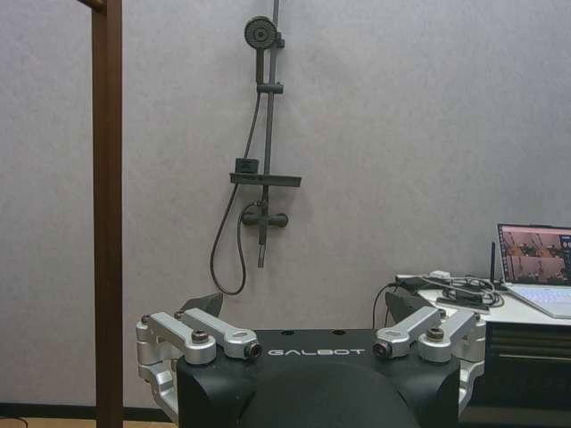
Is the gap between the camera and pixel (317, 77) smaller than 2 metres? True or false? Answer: true
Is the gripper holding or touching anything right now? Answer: No, the gripper doesn't appear to be holding or touching anything.
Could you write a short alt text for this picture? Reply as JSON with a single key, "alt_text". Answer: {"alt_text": "A robot's view of a dark hand shower and hose mounted on a plain grey wall, with an open laptop on a desk to the right."}
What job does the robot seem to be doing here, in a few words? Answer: No clear task; gripper empty and idle
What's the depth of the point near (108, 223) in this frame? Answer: ~0.66 metres
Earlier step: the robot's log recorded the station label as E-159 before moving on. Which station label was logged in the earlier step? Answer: The station label logged earlier was E-159.
